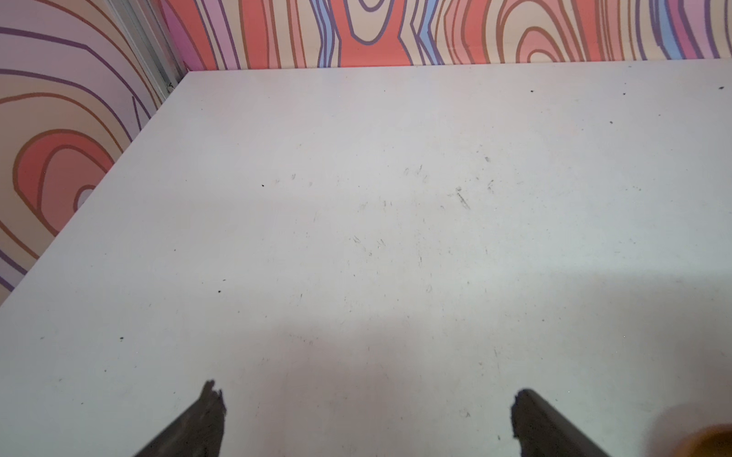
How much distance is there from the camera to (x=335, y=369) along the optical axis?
0.163 meters

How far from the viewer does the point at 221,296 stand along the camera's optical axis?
0.194 m

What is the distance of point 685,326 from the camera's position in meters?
0.167

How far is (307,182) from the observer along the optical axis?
255 mm

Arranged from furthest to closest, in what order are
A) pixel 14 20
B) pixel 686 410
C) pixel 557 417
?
pixel 14 20, pixel 686 410, pixel 557 417

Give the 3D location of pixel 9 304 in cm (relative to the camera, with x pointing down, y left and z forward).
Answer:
(4.6, 23.0, 19.8)

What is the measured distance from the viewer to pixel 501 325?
173mm

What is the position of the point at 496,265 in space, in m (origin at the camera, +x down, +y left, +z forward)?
(0.022, -0.084, 0.197)

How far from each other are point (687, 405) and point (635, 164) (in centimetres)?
17.5

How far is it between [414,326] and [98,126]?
0.387 meters

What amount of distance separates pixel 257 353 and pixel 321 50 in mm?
361

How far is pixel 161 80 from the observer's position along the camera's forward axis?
40.7 cm

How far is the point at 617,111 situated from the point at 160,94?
53.4cm

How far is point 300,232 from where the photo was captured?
0.730 feet

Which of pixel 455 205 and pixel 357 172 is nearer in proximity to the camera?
pixel 455 205

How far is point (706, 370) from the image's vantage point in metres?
0.153

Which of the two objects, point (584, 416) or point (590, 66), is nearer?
point (584, 416)

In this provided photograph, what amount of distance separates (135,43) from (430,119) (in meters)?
0.361

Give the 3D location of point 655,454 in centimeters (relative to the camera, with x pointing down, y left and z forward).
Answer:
(9.4, -12.9, 13.3)

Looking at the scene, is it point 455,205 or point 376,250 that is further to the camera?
point 455,205

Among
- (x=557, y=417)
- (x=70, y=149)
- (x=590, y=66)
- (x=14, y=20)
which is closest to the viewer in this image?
(x=557, y=417)

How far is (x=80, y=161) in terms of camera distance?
0.313m

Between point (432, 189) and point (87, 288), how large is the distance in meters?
0.249
